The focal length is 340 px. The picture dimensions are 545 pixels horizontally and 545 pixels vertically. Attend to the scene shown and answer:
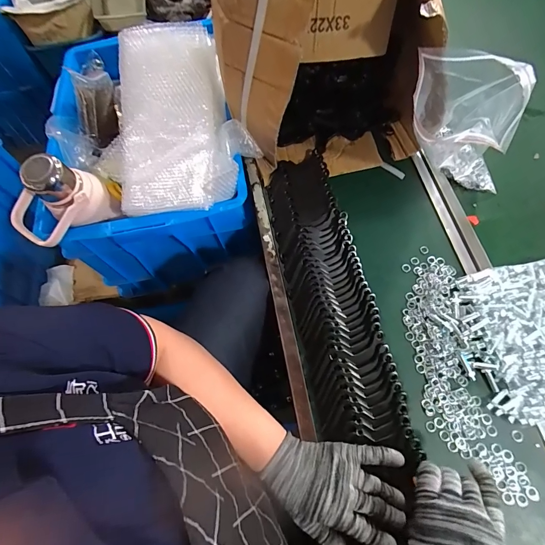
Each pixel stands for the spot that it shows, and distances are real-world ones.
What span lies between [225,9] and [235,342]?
468 millimetres

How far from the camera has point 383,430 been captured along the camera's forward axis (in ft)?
1.34

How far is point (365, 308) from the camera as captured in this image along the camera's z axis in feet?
1.54

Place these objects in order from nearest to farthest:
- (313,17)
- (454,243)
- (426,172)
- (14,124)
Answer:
(313,17) < (454,243) < (426,172) < (14,124)

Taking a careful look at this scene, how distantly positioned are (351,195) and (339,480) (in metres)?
0.43

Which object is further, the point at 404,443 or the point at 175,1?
the point at 175,1

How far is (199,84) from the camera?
55.5cm

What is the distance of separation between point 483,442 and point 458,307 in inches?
6.65

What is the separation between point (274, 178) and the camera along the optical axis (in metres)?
0.60

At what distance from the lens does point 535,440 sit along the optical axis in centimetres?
40.9

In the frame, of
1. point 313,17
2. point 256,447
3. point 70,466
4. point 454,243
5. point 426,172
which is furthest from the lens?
point 426,172

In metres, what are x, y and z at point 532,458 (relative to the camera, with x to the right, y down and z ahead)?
(0.309, 0.221, 0.404)

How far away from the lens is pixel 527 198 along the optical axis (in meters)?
0.55

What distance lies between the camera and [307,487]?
0.37 metres

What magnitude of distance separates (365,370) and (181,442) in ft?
0.85

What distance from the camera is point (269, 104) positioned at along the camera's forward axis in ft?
1.71

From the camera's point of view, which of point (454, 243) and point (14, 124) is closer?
point (454, 243)

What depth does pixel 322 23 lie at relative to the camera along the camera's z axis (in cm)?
46.2

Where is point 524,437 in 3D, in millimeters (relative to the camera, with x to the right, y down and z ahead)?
(305, 200, 412)

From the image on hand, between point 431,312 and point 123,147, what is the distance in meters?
0.54

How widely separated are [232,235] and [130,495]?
1.607 ft

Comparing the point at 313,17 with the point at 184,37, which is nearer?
the point at 313,17

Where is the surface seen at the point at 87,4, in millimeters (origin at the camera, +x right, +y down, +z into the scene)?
(-735, -1066, 1351)
